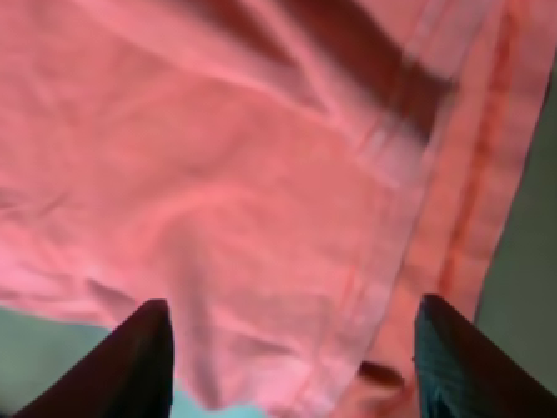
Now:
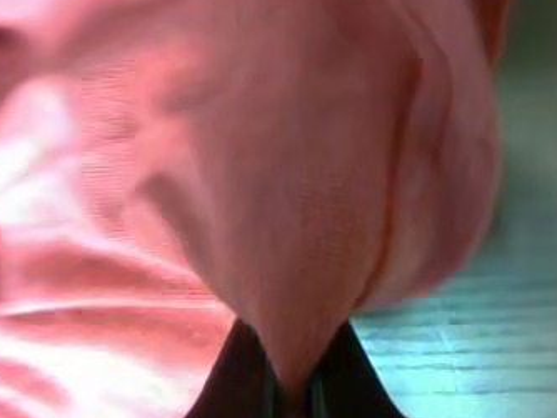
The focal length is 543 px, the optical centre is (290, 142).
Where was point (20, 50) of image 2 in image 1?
[299, 93]
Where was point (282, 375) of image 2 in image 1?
on the gripper
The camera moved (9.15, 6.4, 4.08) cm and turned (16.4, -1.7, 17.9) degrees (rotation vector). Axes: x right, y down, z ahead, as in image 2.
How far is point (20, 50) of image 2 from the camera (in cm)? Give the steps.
Same point in image 1: (299, 93)
Lens distortion: small
Without the rotation = (299, 93) rotated by (-16.4, 1.7, -17.9) degrees = (324, 244)
Disparity in x = 324 - 20 = 304 px
Pixels from centre = 324 - 290 = 34 px
Depth = (focal length × move right - pixels from centre × move ahead) / disparity = (543 × 9.15 - 34 × 4.08) / 304 = (4968.45 - 138.72) / 304 = 4829.73 / 304 = 15.9 cm
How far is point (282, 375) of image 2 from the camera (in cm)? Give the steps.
Same point in image 1: it moves with the camera, so can't triangulate
Depth ≈ 6.6 cm
